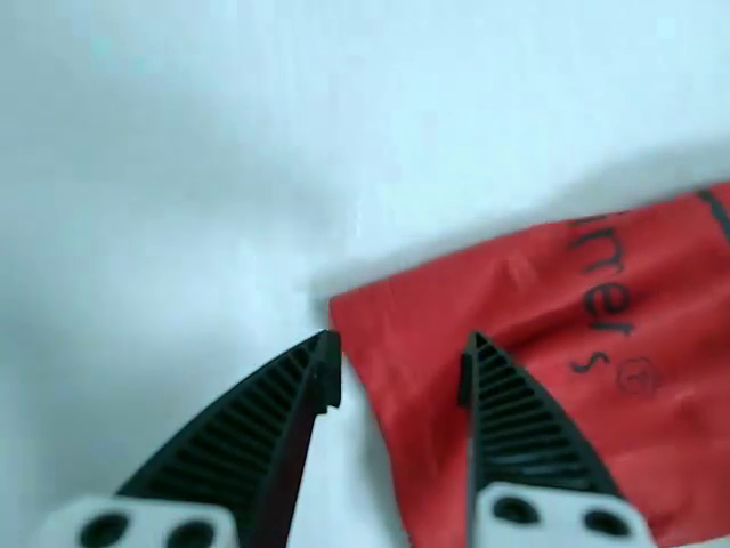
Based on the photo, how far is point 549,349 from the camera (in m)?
0.175

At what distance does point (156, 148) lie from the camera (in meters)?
0.158

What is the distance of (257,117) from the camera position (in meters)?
0.154

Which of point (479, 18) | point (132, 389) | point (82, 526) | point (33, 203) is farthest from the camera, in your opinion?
point (132, 389)

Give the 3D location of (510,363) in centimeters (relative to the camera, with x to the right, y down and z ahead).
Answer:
(3.1, 1.9, 11.1)

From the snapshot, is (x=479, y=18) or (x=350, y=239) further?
(x=350, y=239)

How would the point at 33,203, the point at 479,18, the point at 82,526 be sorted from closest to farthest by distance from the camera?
the point at 82,526, the point at 479,18, the point at 33,203

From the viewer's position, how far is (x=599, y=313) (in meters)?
0.170

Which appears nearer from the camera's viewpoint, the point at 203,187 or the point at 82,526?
the point at 82,526

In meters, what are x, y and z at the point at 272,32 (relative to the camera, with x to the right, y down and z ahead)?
(-0.026, -0.069, 0.146)

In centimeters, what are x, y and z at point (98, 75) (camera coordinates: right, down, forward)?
(-7.8, -5.9, 15.1)

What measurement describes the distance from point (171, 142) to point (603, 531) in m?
0.147

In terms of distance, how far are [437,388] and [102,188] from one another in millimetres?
129

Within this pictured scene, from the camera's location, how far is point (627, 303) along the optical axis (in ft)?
0.554

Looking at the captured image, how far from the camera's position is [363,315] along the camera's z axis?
175 mm

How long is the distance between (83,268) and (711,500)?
240 mm

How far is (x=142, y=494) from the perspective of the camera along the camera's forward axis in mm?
80

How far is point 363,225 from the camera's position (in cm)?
16.4

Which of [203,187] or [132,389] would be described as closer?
[203,187]

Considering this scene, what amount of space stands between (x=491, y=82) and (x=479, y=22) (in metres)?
0.016

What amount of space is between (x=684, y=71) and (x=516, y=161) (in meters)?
0.052

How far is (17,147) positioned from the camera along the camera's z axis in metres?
0.159

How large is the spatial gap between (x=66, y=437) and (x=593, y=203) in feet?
0.675
